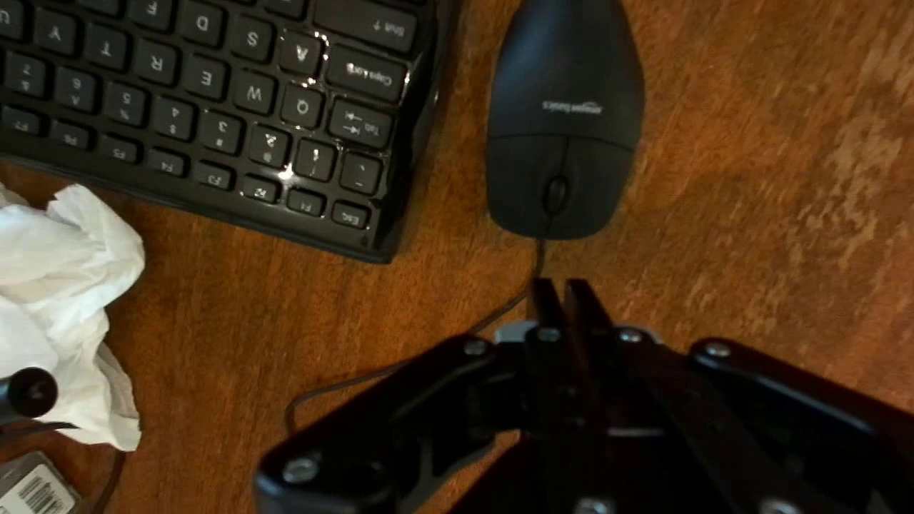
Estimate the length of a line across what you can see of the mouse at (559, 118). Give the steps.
Real size: about 6.1 cm
Edges: (489, 114), (642, 124)
Size in the image = sqrt((642 - 489)^2 + (124 - 114)^2) = 153 px
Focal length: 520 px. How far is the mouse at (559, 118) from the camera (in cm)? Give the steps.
Depth = focal length * real size / size in the image = 520 * 6.1 / 153 = 20.7 cm
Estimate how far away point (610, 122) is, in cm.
19.9
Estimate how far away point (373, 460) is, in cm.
8.8
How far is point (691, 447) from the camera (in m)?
0.084
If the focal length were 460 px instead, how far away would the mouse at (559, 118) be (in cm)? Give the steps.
Depth = focal length * real size / size in the image = 460 * 6.1 / 153 = 18.3 cm
